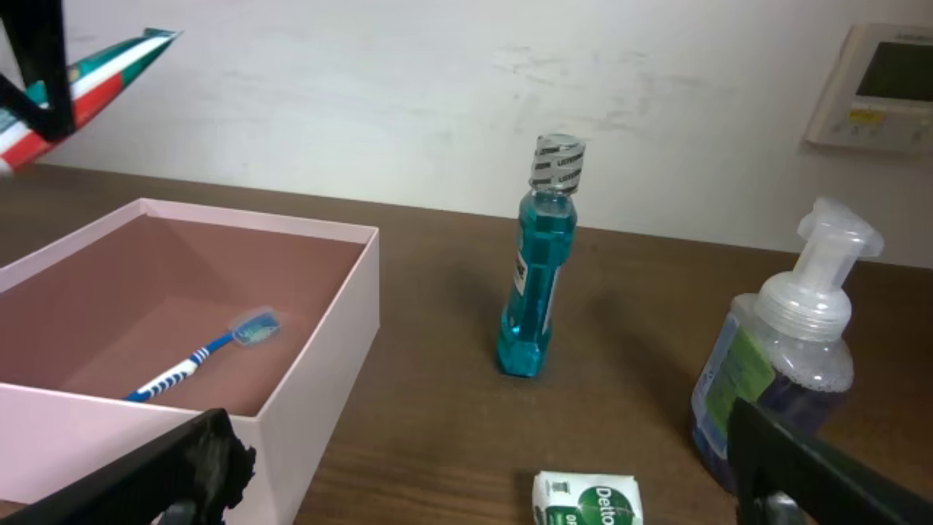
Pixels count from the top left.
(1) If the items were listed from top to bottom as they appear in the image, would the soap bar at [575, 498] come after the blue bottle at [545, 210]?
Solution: Yes
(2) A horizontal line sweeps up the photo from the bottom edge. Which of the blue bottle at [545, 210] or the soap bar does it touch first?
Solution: The soap bar
